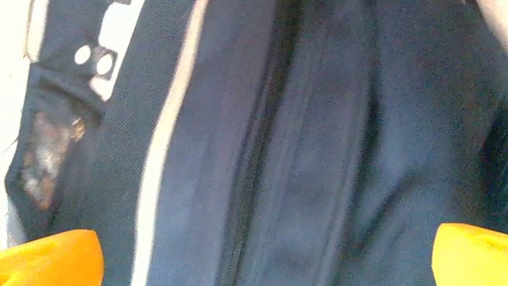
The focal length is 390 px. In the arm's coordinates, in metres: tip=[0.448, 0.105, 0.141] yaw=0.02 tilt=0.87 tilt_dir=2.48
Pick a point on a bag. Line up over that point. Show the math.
Bag: at (264, 104)
Spot straight below the gripper: (443, 181)
Gap right in the image ≈ -0.048 m
Gap up in the image ≈ 0.037 m
Image right, in the arm's axes = (cos(yaw), sin(yaw)) = (cos(0.02), sin(0.02)) = (1.000, 0.020)
Image up, in the arm's axes = (-sin(yaw), cos(yaw)) = (-0.020, 1.000)
Move = gap right * image right + gap up * image up = -0.048 * (1.000, 0.020) + 0.037 * (-0.020, 1.000) = (-0.049, 0.036) m
Goal = tip + move = (0.448, 0.105) + (-0.049, 0.036) = (0.399, 0.141) m
Length of the move = sqrt((-0.049)^2 + 0.036^2) = 0.061 m
Lined up before the move (within 0.02 m)? 0.061 >= 0.02, so no
